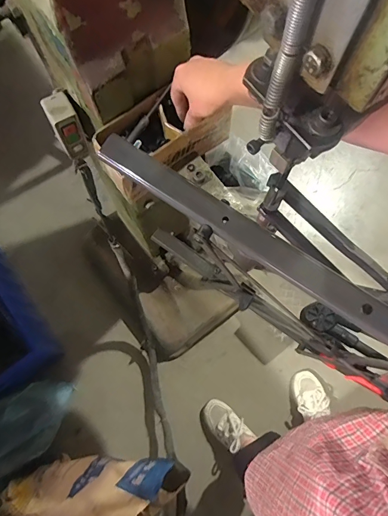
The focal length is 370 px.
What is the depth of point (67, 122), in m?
0.55
